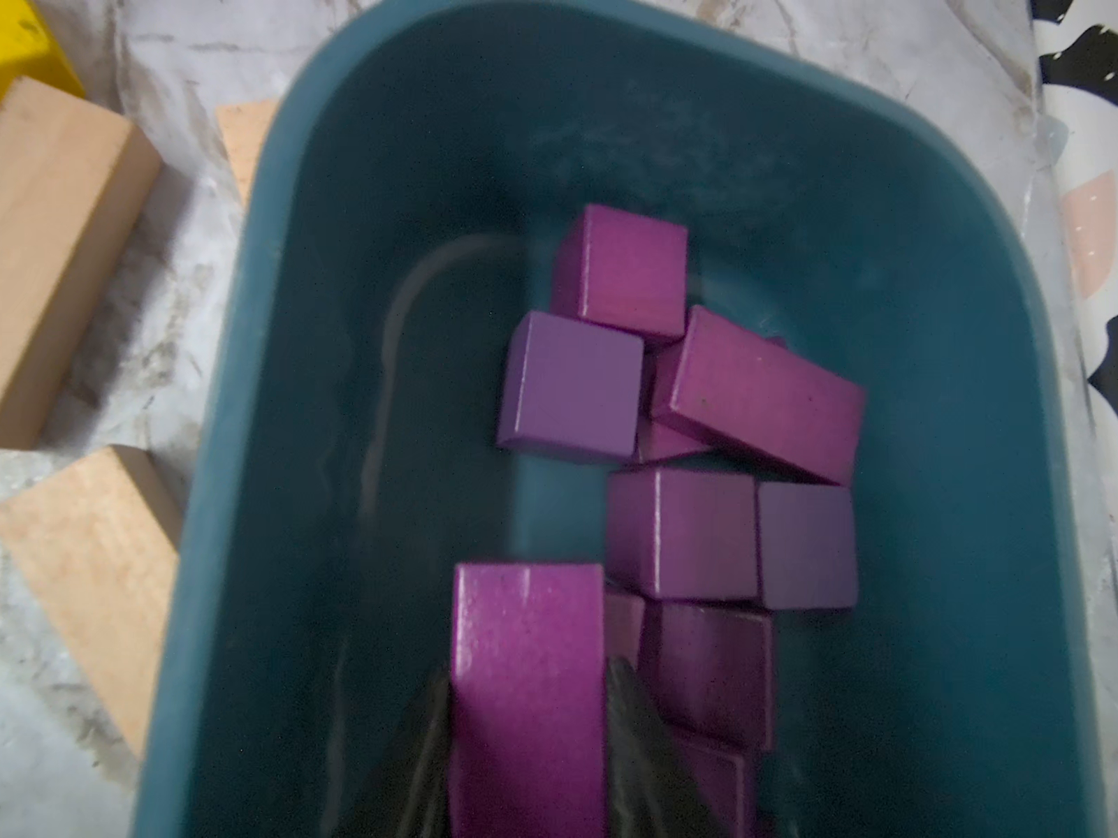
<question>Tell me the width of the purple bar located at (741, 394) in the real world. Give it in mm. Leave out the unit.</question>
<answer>30</answer>
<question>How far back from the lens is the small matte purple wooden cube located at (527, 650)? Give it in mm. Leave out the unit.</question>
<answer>87</answer>
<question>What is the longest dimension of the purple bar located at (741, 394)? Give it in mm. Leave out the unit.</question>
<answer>62</answer>
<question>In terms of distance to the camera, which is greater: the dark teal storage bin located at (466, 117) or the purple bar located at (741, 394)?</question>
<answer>purple bar</answer>
